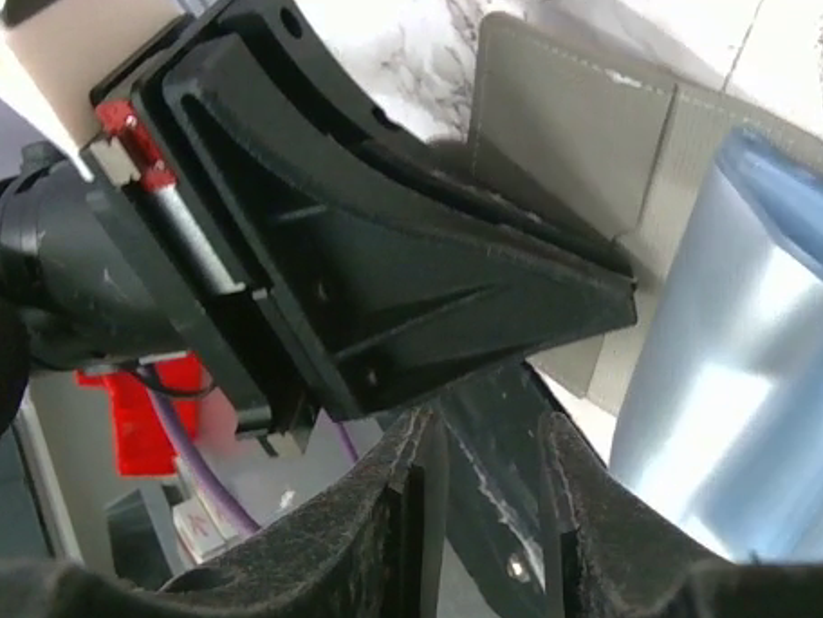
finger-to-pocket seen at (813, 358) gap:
3in
